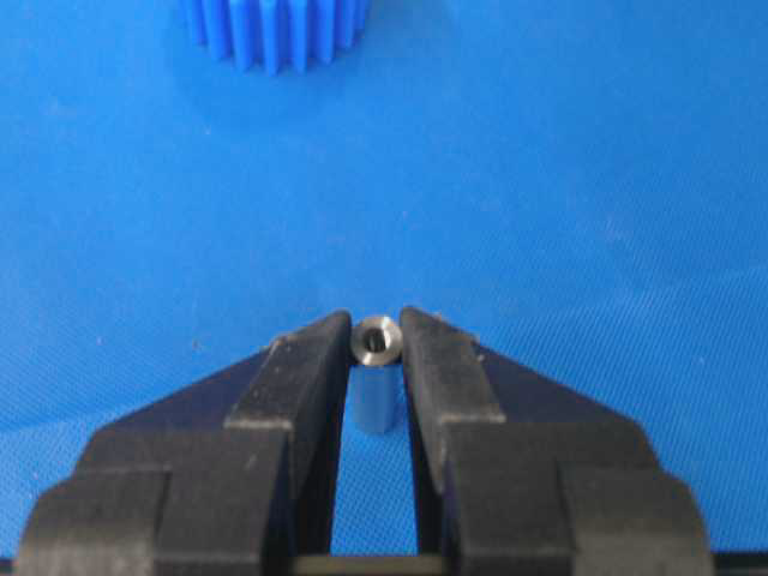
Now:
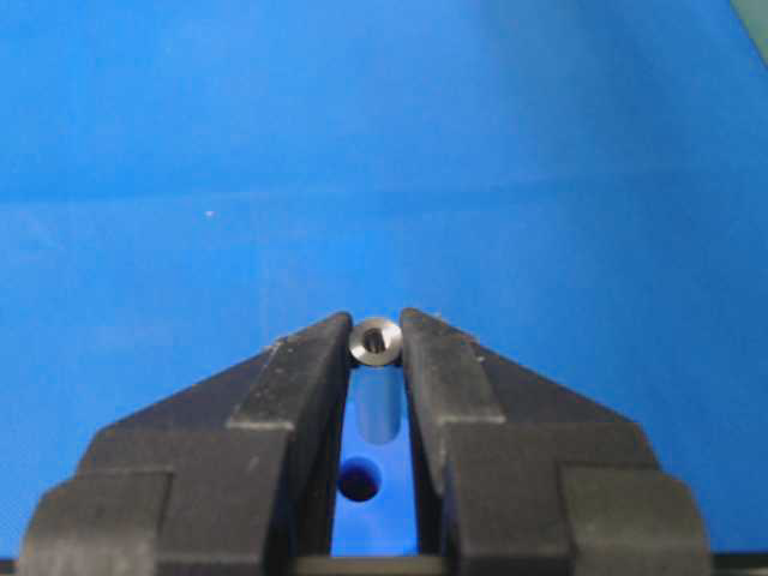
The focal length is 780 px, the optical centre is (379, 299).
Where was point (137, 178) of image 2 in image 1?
out of view
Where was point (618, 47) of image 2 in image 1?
out of view
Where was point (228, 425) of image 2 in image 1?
on the gripper
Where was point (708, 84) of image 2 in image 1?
out of view
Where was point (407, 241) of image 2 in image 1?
out of view
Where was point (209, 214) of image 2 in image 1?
out of view
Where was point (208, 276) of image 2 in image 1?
out of view
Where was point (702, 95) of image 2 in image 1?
out of view
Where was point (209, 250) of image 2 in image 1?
out of view
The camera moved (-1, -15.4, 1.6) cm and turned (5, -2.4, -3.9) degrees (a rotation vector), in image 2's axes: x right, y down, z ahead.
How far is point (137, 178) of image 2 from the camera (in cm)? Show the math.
Same point in image 1: out of view, so can't triangulate
Depth by eye ≈ 34.0 cm
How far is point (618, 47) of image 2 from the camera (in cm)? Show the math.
Same point in image 1: out of view, so can't triangulate
Depth by eye ≈ 41.5 cm
